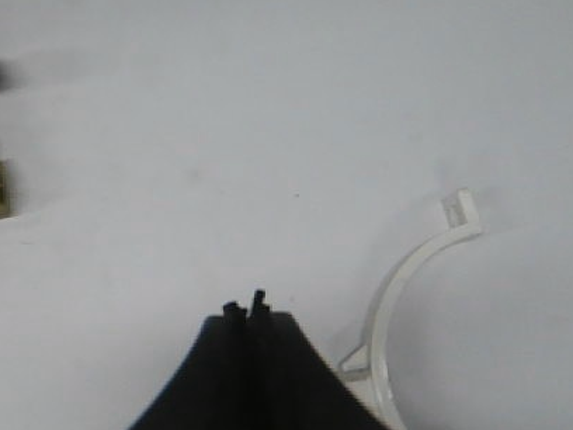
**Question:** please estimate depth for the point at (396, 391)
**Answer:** ~11.6 inches

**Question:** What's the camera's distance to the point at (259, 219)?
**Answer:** ~12.1 inches

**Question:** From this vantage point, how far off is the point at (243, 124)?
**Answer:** ~12.5 inches

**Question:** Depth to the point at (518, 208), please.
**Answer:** ~12.6 inches

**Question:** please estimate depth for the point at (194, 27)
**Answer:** ~12.8 inches

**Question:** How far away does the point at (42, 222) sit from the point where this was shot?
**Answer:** ~11.7 inches

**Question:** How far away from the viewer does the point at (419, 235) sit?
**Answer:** ~12.3 inches

